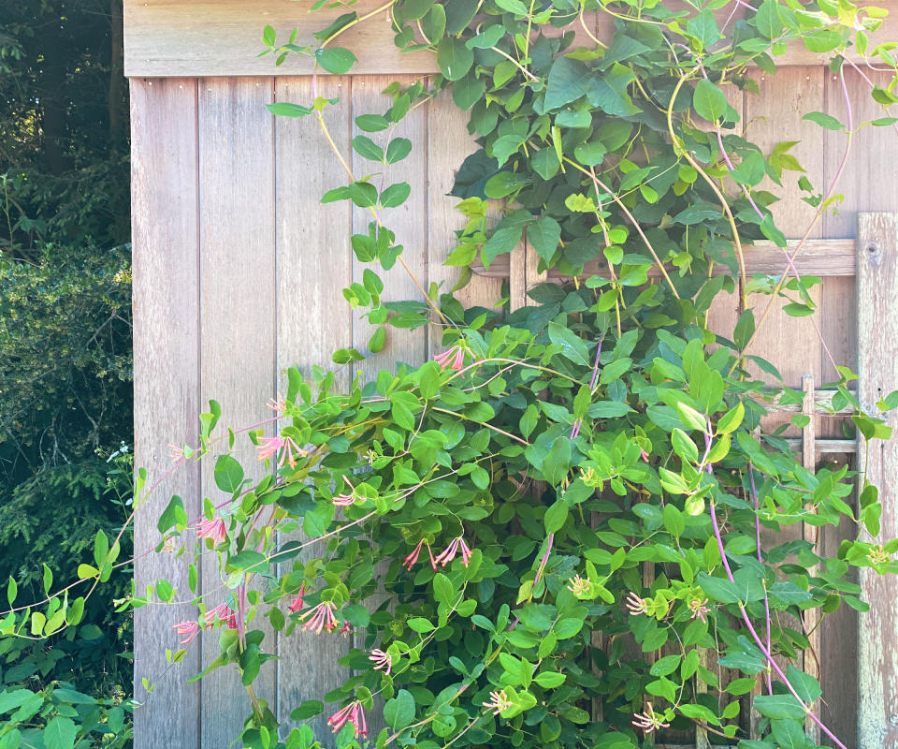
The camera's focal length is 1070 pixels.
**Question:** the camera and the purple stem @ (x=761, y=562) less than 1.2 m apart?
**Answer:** nope

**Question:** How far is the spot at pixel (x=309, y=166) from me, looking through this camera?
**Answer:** About 1.81 m.

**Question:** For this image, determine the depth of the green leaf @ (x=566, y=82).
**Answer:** About 1.59 m from the camera.

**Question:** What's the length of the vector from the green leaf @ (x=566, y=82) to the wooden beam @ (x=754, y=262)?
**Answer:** Roughly 0.45 m in a straight line.

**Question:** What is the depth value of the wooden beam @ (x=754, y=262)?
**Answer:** It's 1.76 m away.

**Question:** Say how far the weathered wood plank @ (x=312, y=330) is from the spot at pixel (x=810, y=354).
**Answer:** Around 0.83 m.

